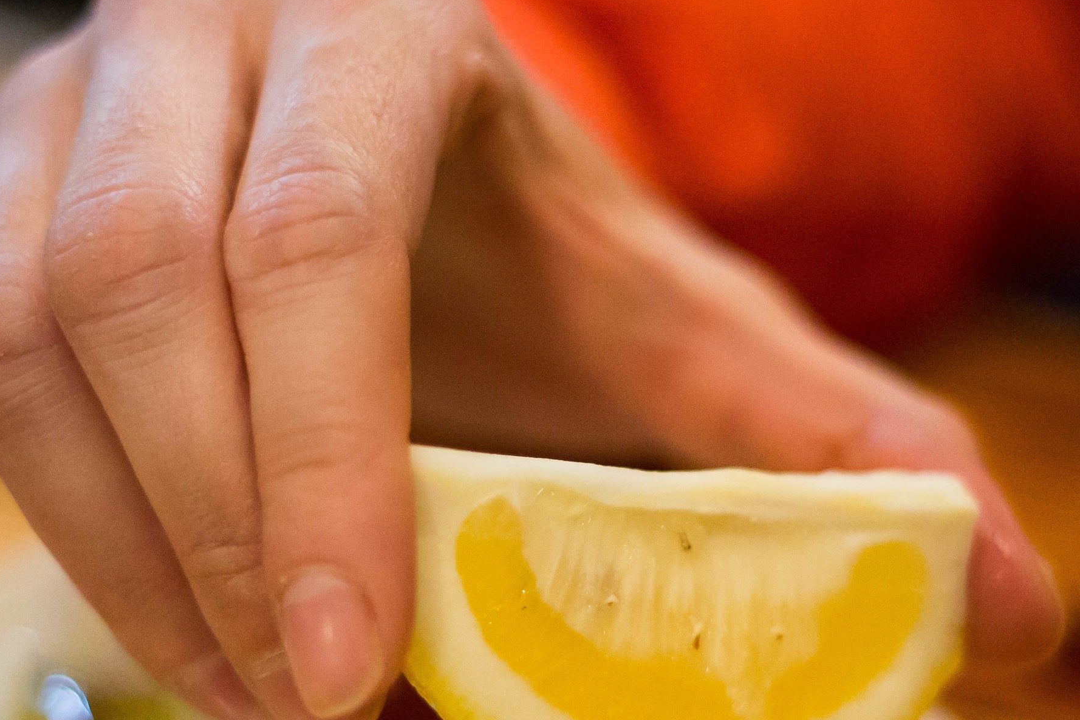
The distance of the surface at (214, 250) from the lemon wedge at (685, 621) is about 6.2 centimeters.
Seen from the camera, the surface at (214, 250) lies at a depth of 19.3 centimeters.
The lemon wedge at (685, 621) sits 19.0 centimeters from the camera.
